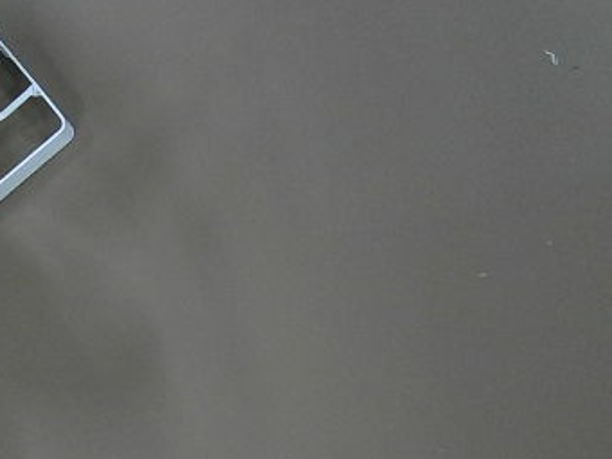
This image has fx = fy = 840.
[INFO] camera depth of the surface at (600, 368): 38 centimetres
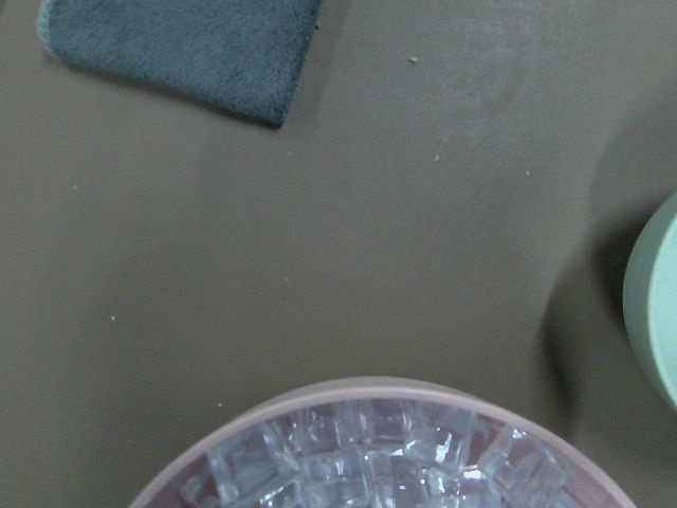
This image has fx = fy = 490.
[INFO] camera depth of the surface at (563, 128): 25 centimetres
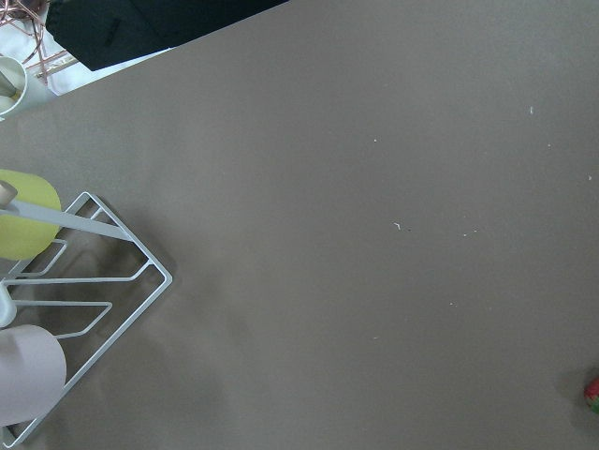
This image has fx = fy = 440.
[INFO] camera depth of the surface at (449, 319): 39 centimetres
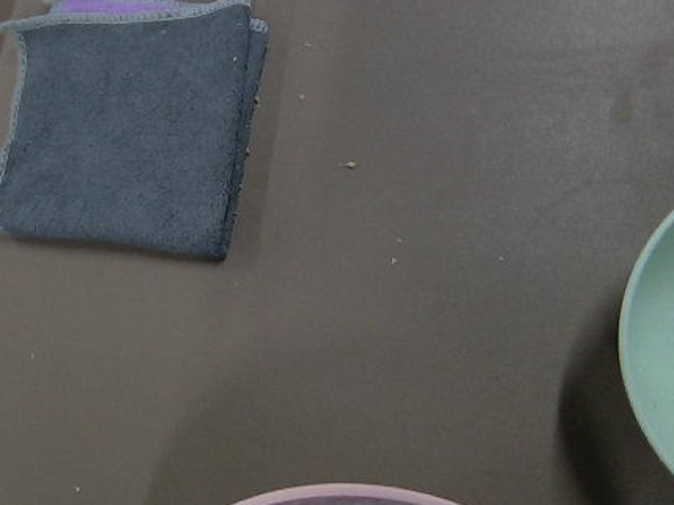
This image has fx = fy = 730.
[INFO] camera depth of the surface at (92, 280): 35 centimetres
